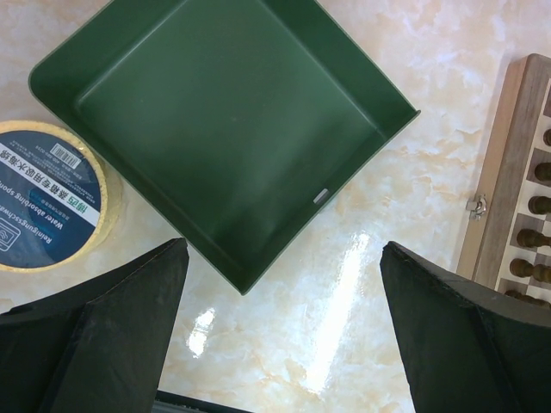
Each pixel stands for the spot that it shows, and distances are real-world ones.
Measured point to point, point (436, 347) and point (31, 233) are 25.4 cm apart.
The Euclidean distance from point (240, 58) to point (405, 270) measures 23.5 cm.
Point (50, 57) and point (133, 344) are 20.1 cm apart.
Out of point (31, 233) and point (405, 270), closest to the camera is point (405, 270).
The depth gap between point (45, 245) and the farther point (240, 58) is 5.4 cm.
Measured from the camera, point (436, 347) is 9.4 cm away.
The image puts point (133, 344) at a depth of 9.9 cm.
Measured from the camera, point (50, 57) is 20.9 cm away.
